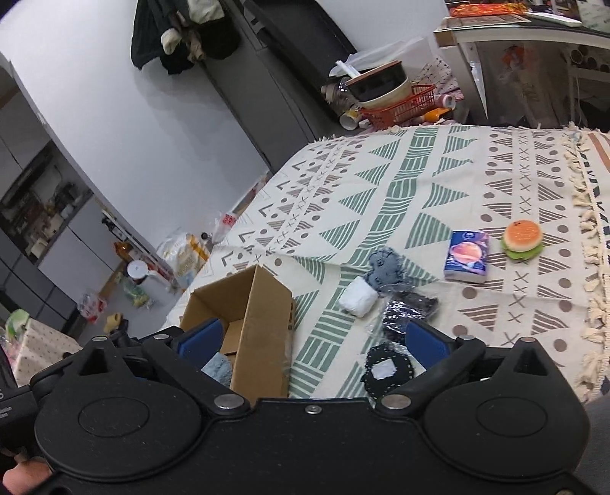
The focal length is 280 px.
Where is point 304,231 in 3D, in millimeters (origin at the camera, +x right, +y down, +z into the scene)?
(-18, -37, 543)

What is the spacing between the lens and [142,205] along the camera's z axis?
124.5 cm

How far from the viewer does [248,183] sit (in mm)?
1723

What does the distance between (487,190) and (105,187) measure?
58.19 inches

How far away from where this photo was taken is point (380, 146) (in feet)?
1.965

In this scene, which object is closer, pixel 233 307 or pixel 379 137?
pixel 233 307

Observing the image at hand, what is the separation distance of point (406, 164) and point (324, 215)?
19.2cm

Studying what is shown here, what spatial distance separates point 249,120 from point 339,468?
1.770 m

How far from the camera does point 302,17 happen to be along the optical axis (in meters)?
0.732

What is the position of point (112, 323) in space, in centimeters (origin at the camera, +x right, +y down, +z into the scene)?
(-138.7, 50.1, 155.9)

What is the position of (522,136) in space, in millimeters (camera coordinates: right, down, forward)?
(391, -213, 395)

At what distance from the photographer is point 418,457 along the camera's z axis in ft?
0.128

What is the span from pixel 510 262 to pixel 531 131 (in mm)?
325

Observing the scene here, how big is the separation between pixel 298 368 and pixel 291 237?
273 mm

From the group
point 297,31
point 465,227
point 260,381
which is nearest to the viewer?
point 260,381

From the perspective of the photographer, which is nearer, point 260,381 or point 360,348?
point 260,381

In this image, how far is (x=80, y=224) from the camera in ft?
5.918

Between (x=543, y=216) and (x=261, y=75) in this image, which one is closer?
(x=543, y=216)

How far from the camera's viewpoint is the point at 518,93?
0.573 meters

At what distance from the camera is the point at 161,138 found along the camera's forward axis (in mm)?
1258

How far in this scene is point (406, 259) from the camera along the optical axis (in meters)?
0.364

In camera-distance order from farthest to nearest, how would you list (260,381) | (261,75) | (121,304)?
(121,304)
(261,75)
(260,381)

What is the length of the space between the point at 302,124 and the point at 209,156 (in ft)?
1.834
